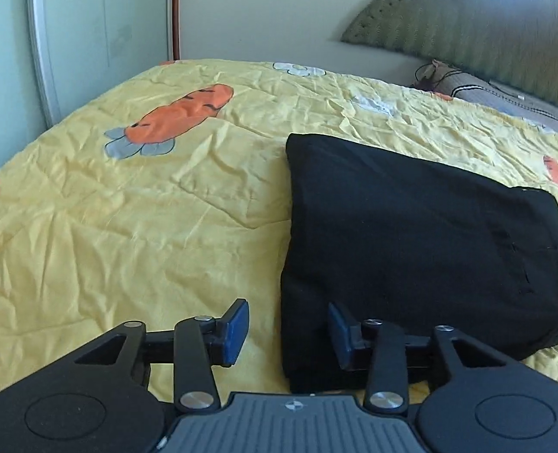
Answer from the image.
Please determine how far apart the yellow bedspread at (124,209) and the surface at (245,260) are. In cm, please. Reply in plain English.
They're about 10.9 centimetres apart.
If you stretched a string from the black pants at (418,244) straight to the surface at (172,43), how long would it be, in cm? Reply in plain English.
145.4 centimetres or so.
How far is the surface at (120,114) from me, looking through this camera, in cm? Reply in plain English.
About 36.5 centimetres from the camera.
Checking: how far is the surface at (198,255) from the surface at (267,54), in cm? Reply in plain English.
Straight line: 130.2 centimetres.
